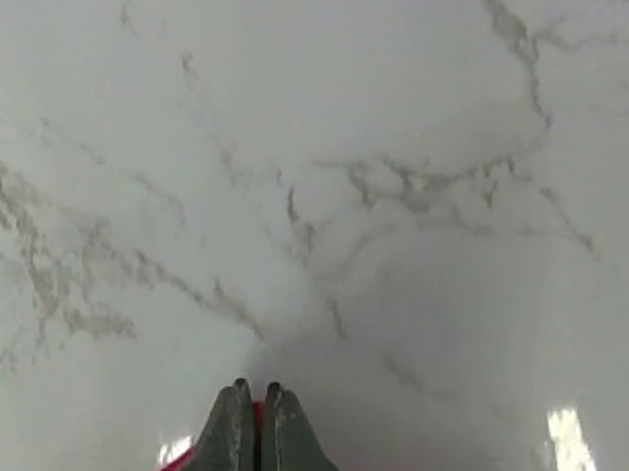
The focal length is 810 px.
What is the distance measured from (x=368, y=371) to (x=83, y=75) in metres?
0.079

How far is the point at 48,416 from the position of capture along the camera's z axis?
160 mm

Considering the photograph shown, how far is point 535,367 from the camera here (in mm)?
143

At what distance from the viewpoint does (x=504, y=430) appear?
14.4cm

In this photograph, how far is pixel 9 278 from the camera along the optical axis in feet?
0.529

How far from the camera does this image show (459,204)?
0.145 m

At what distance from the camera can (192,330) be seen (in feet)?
0.506

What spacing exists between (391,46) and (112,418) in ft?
0.293

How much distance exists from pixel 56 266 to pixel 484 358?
85mm

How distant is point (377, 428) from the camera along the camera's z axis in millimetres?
148

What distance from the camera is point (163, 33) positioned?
154 mm

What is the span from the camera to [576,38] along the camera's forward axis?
14.1 centimetres

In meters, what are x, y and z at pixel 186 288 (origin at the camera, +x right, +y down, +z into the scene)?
(-0.025, 0.010, 0.154)

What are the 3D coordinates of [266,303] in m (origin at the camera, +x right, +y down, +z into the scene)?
(-0.009, 0.013, 0.152)

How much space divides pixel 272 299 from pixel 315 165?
0.086 ft

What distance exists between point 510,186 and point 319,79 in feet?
0.128

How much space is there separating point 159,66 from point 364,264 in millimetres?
54

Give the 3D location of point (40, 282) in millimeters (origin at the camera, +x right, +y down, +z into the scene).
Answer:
(-56, 10, 160)
